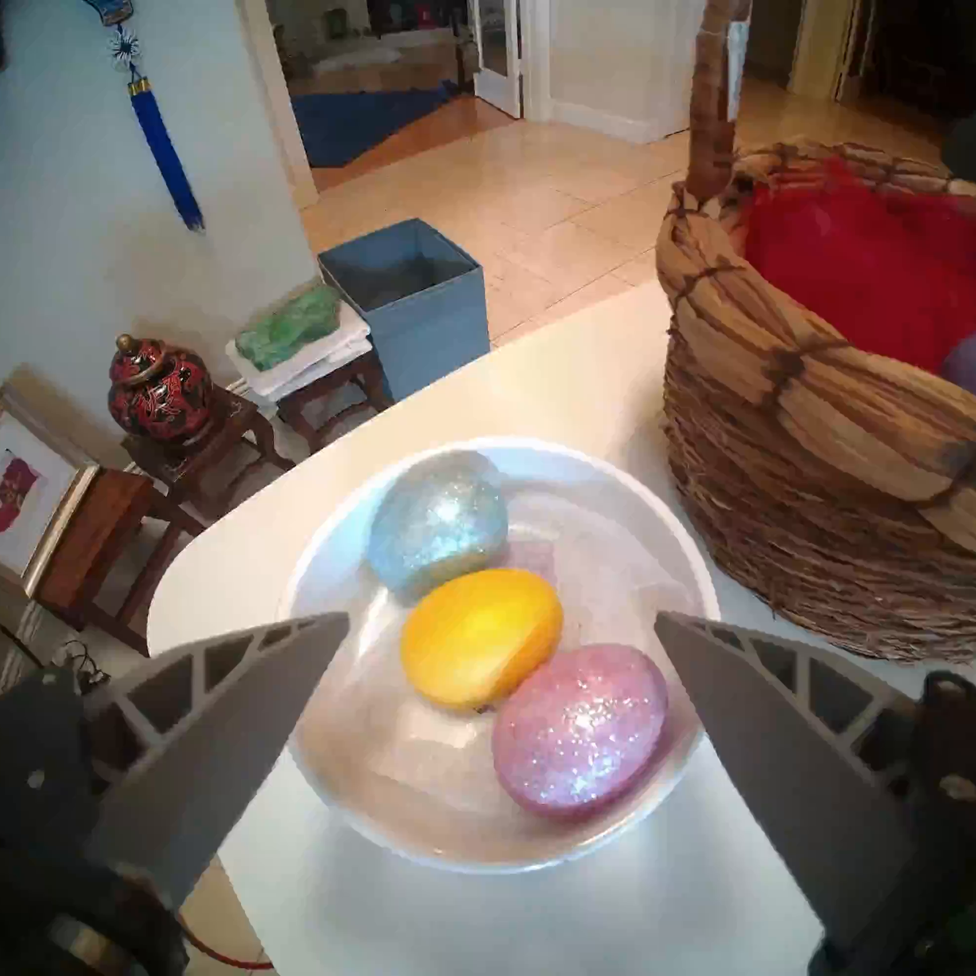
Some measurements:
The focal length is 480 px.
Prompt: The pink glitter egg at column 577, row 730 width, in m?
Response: 0.053 m.

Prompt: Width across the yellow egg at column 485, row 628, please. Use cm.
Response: 5.1 cm.

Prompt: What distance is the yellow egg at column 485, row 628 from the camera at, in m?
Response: 0.140 m.

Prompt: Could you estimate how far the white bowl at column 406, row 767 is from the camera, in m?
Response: 0.143 m.

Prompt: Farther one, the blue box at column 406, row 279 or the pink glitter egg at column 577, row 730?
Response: The blue box.

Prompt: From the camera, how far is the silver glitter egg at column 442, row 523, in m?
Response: 0.160 m.

